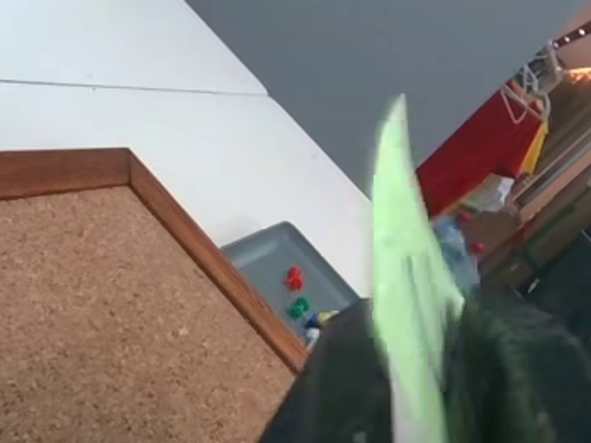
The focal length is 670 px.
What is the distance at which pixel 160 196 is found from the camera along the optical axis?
27.7 cm

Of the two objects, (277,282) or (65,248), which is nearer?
(65,248)

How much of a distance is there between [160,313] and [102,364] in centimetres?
3.7

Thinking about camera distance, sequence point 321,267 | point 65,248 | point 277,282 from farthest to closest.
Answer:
1. point 321,267
2. point 277,282
3. point 65,248

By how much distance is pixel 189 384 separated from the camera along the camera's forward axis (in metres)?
0.206

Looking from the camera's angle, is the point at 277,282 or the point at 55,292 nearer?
the point at 55,292

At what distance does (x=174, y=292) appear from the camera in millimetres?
237

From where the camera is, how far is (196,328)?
230 millimetres

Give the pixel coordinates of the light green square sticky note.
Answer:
(406, 275)

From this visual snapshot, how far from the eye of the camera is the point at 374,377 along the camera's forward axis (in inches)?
2.84

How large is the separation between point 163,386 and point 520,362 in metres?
0.147

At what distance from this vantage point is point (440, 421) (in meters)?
0.073

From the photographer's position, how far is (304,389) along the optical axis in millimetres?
72

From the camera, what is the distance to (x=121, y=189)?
26.5 centimetres

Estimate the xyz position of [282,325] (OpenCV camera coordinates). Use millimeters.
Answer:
(-5, 42, 267)

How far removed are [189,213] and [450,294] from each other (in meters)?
0.230

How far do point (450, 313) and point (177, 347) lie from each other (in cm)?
14.6

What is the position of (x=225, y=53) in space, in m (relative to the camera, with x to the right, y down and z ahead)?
(-0.057, -0.138, 0.568)

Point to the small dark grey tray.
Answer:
(274, 289)
